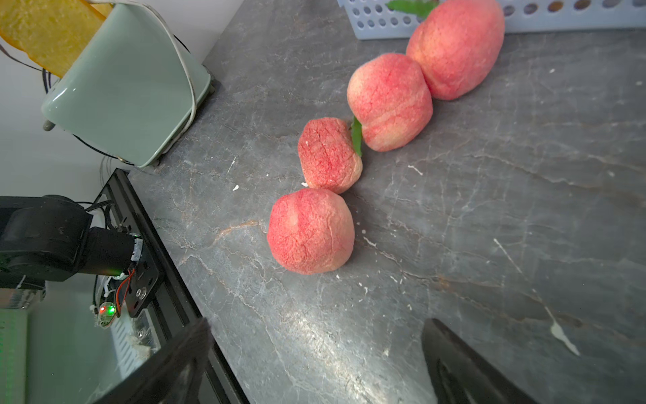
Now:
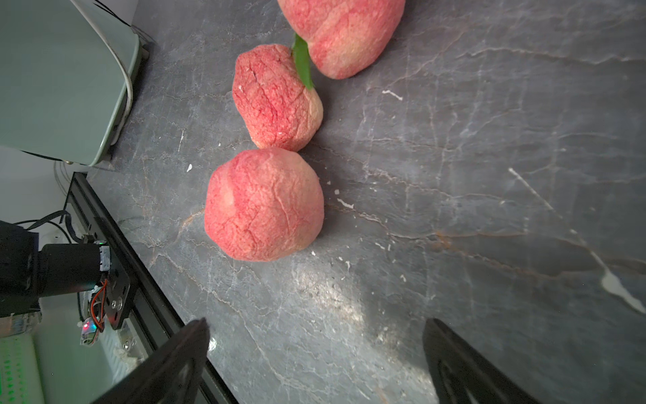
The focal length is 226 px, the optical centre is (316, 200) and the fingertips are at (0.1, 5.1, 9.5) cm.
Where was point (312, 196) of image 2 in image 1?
[349, 230]
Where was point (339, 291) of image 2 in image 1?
[355, 310]
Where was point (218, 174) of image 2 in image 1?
[286, 201]
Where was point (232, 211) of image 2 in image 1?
[295, 229]
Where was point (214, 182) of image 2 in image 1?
[282, 206]
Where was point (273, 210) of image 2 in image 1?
[325, 235]
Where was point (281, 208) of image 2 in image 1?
[330, 234]
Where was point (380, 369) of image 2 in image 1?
[383, 379]
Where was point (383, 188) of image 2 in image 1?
[401, 235]
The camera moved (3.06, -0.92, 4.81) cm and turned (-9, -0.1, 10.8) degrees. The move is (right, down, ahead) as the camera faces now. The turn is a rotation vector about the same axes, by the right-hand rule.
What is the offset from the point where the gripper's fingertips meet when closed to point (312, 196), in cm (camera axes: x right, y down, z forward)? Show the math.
Same point in image 1: (349, 230)
Lens distortion: small
Corrected for the turn = (349, 230) rotated by (9, 0.1, -10.8) degrees = (351, 188)
Shift in x = 351 - 312 = 39 px
Pixels from centre = 351 - 316 = 35 px
Depth = (focal length · move right - pixels from centre · move ahead) / shift = (226 · 3.06 - 35 · 4.81) / 39 = (691.56 - 168.35) / 39 = 523.21 / 39 = 13.4 cm
Right of the camera = (x - centre x) · depth / focal length = (312 - 316) · 13.4 / 226 = -0.2 cm
Down from the camera = (y - centre y) · depth / focal length = (196 - 200) · 13.4 / 226 = -0.2 cm
Offset = (right, down, depth) - fingertips = (-0.2, -0.2, 13.4) - (0.1, 5.1, 9.5) = (-0.3, -5.3, 3.9) cm
Between the fingers? no
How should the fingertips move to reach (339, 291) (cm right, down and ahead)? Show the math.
Same point in image 1: (355, 310)
Lens distortion: small
Corrected for the turn = (355, 310) rotated by (9, 0.1, -10.8) degrees = (369, 261)
Shift in x = 369 - 339 = 30 px
Pixels from centre = 369 - 316 = 53 px
Depth = (focal length · move right - pixels from centre · move ahead) / shift = (226 · 3.06 - 53 · 4.81) / 30 = (691.56 - 254.93) / 30 = 436.63 / 30 = 14.6 cm
Right of the camera ≈ 1.5 cm
Down from the camera ≈ 5.5 cm
Offset = (right, down, depth) - fingertips = (1.5, 5.5, 14.6) - (0.1, 5.1, 9.5) = (1.4, 0.4, 5.1) cm
Between the fingers? no
